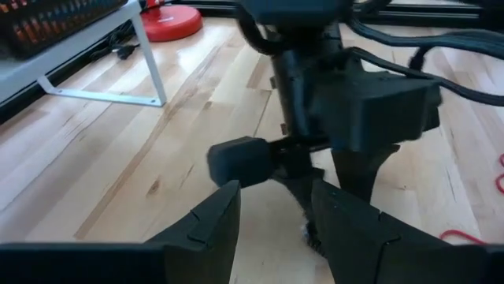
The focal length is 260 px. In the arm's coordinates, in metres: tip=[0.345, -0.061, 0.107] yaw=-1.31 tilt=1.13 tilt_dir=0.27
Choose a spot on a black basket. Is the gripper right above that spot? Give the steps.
Black basket: at (39, 22)
Spot straight below the gripper: (273, 282)
Gap right in the picture: about -0.167 m
Gap up in the picture: about 0.131 m
Picture right, in the arm's axes = (cos(yaw), sin(yaw)) = (cos(-1.31), sin(-1.31)) = (0.258, -0.966)
Picture up, in the arm's axes = (-sin(yaw), cos(yaw)) = (0.966, 0.258)
Move = gap right * picture right + gap up * picture up = -0.167 * (0.258, -0.966) + 0.131 * (0.966, 0.258) = (0.083, 0.195) m
Goal = tip + move = (0.345, -0.061) + (0.083, 0.195) = (0.428, 0.134) m
Distance to move = sqrt(0.083^2 + 0.195^2) = 0.212 m
Lined up (within 0.02 m)? 0.212 >= 0.02, so no
